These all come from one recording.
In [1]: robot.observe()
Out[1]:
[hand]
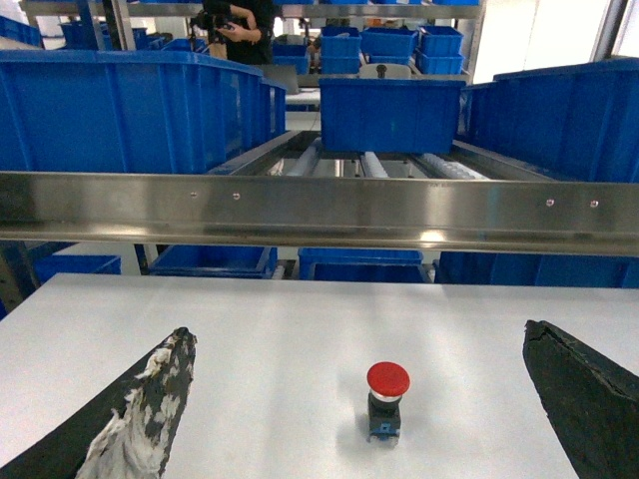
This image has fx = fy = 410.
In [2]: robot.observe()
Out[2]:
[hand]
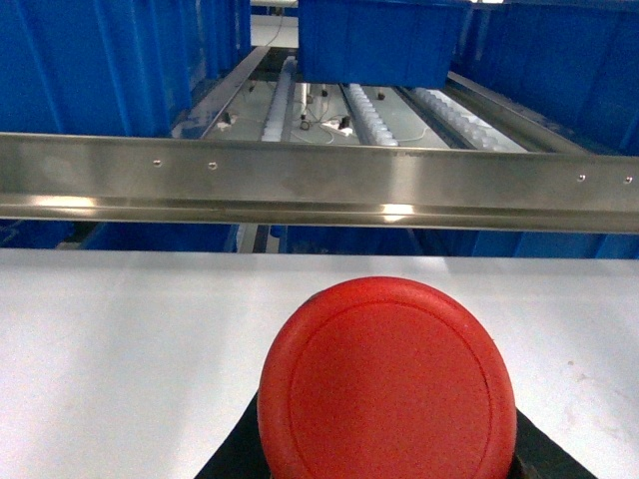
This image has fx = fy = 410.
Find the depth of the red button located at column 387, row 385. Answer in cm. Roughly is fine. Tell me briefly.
Roughly 6cm.
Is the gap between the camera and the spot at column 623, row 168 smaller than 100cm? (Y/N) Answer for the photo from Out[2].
Y
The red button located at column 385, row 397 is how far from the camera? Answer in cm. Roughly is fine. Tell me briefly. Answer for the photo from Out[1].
Somewhere near 35cm.
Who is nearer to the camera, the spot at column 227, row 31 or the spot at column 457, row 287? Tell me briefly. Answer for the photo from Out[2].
The spot at column 457, row 287.
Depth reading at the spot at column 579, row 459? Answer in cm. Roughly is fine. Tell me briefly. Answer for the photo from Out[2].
The depth is 37cm.
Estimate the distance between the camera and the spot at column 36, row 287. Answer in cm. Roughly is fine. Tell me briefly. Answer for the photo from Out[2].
I'd estimate 48cm.
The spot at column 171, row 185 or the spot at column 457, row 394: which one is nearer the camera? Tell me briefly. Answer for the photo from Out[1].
I'd say the spot at column 457, row 394.
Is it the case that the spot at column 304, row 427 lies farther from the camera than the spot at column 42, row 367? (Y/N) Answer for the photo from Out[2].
N
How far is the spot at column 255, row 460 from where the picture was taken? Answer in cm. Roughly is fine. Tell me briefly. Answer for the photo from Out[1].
Looks like 37cm.
